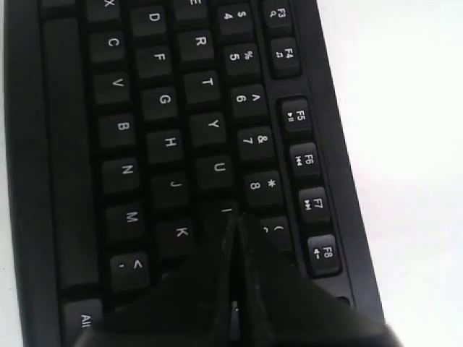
How far are the tips of the gripper jaws from the keyboard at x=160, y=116?
a: 0.067 meters
b: 0.033 meters
=> a: 0.067 meters
How far are the tips of the gripper jaws from the space bar?
a: 0.053 meters
b: 0.167 meters
c: 0.078 meters
d: 0.114 meters
=> c: 0.078 meters
